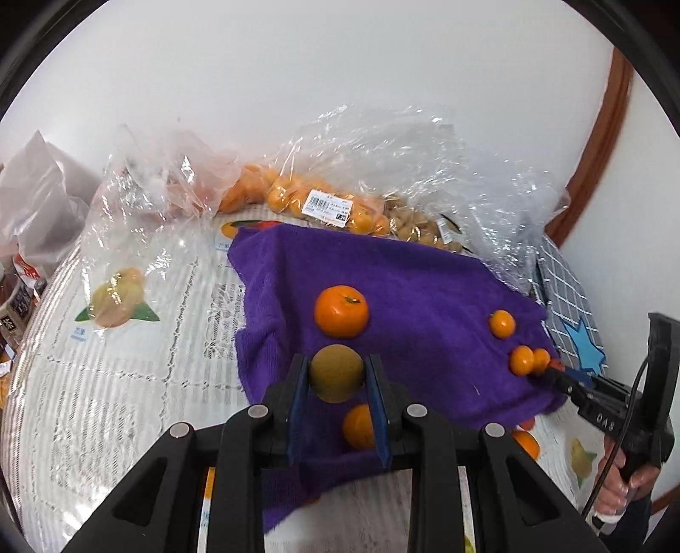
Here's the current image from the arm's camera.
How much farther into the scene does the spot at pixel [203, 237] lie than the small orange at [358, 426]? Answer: Approximately 110 mm
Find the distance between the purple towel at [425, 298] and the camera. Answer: Approximately 279 mm
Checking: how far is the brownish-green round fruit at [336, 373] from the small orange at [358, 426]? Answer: Approximately 52 mm
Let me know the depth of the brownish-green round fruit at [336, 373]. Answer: Approximately 110 mm
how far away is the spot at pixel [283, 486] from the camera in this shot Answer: Approximately 100 mm
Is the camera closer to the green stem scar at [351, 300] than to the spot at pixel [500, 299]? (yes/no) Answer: Yes
